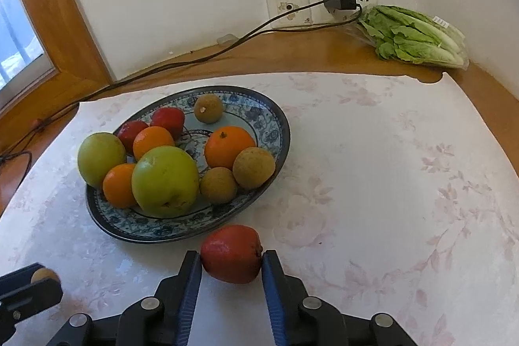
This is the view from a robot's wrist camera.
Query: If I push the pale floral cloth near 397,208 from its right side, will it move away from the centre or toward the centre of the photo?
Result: toward the centre
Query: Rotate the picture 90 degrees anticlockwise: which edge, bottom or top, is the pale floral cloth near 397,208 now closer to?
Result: top
